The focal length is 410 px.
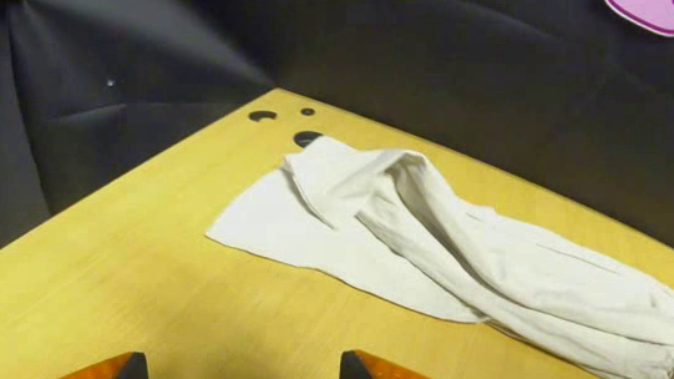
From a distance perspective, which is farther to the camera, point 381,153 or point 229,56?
point 229,56

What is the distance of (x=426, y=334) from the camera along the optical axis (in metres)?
0.36

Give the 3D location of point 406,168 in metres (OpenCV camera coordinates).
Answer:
(0.076, -0.024, 0.427)

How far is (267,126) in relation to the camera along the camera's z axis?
0.61 m

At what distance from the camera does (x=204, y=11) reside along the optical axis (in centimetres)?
59.7

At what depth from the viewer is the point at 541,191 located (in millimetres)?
625

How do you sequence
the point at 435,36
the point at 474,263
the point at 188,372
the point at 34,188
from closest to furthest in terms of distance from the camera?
1. the point at 188,372
2. the point at 474,263
3. the point at 435,36
4. the point at 34,188

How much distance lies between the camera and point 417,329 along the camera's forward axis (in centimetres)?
36.2

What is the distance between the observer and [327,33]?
0.57 meters

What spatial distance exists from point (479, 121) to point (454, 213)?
247 mm

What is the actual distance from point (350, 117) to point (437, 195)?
1.076 ft

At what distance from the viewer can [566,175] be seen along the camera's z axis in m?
0.58

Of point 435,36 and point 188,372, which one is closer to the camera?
point 188,372

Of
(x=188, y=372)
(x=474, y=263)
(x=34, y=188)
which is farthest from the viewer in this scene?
(x=34, y=188)

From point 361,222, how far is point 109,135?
53.0cm

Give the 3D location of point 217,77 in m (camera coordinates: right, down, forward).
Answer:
(-0.214, -0.235, 0.681)

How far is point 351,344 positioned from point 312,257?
0.12 meters

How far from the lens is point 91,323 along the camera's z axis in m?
0.28

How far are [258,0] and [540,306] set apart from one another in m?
0.62

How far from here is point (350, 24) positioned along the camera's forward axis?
0.53 metres

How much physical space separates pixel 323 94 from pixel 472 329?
501mm

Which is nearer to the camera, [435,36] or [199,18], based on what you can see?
[435,36]

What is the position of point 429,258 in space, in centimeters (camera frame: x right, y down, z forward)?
(10.1, 8.3, 41.5)
